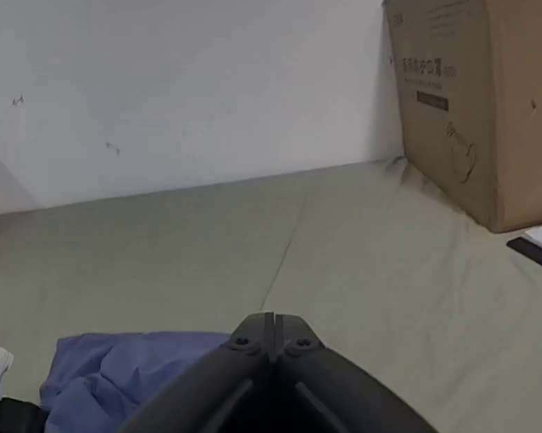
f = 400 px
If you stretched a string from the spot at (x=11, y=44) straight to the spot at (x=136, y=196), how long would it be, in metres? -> 0.698 m
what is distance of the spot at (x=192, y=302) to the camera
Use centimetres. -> 60.9 cm
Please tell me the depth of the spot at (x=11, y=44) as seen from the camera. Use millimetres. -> 1069 mm
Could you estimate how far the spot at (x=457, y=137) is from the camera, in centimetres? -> 74.9 cm
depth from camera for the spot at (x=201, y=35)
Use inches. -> 42.5 in
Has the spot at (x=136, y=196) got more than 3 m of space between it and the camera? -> nope
